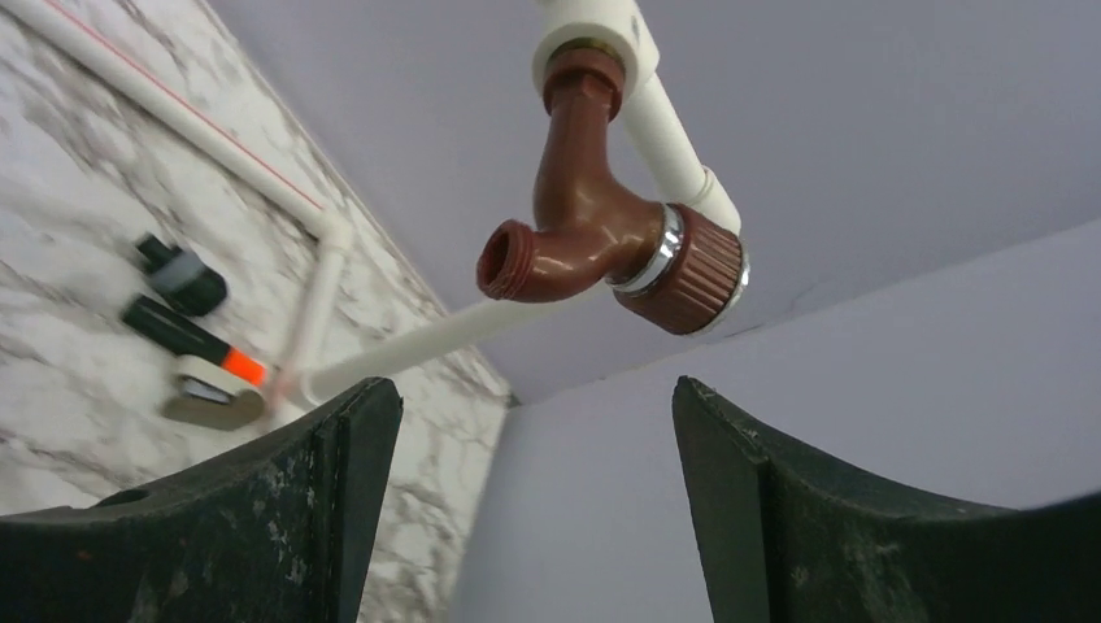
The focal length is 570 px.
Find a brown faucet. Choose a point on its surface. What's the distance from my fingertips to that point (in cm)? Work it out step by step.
Where the fingertips would meet: at (534, 386), depth: about 14.9 cm
Brown faucet: at (621, 239), depth: about 15.6 cm
Ahead = object depth - fingertip depth = 15.6 - 14.9 = 0.7 cm
Right of the fingertips: about 2.4 cm
Down from the fingertips: about -4.0 cm
Distance = sqrt(ahead^2 + right^2 + down^2) = sqrt(0.7^2 + 2.4^2 + (-4.0)^2) = 4.7 cm
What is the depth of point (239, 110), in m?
0.54
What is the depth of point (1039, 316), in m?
0.51
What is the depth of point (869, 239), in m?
0.60
